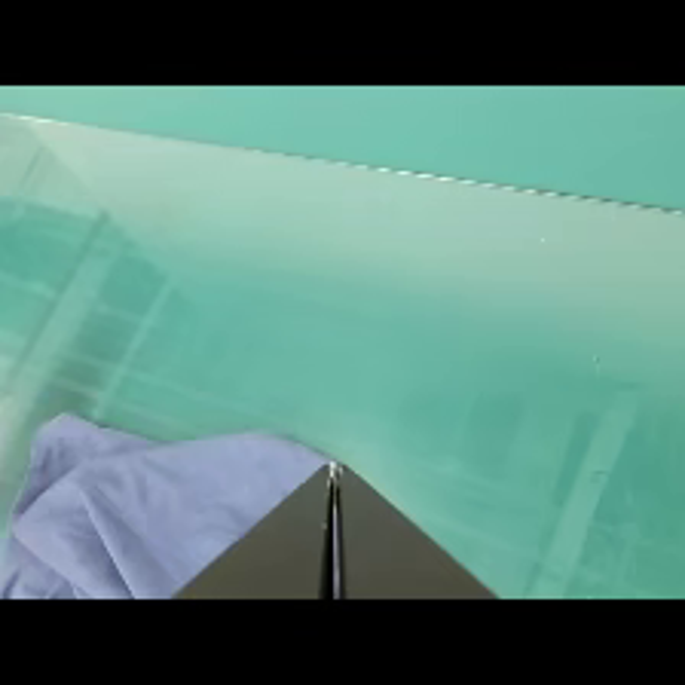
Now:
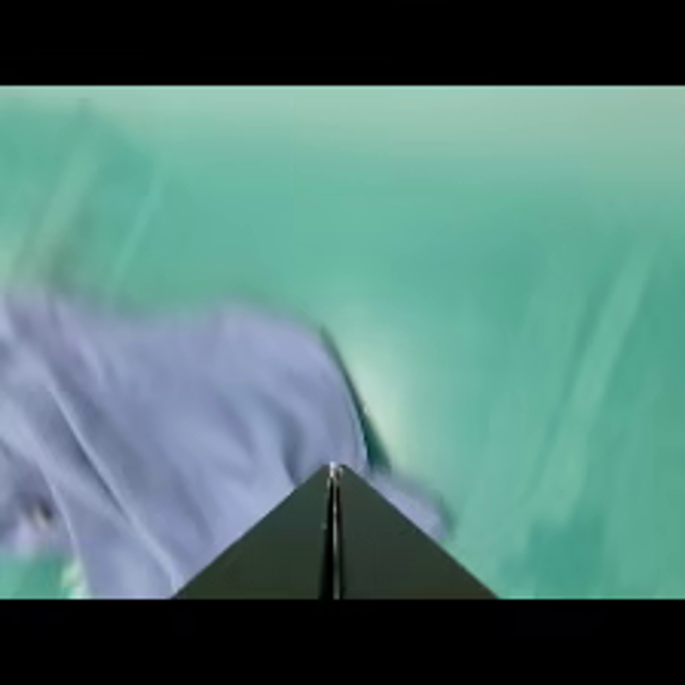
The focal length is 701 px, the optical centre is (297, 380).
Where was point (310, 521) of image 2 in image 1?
on the gripper
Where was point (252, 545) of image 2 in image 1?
on the gripper
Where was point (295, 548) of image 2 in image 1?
on the gripper
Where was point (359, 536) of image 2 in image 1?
on the gripper
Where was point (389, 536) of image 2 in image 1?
on the gripper
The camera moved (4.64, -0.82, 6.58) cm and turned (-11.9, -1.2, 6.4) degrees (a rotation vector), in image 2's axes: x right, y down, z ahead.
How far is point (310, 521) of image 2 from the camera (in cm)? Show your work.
Same point in image 1: it moves with the camera, so can't triangulate
Depth by eye ≈ 13.3 cm
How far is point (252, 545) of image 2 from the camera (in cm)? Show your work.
Same point in image 1: it moves with the camera, so can't triangulate
Depth by eye ≈ 12.1 cm
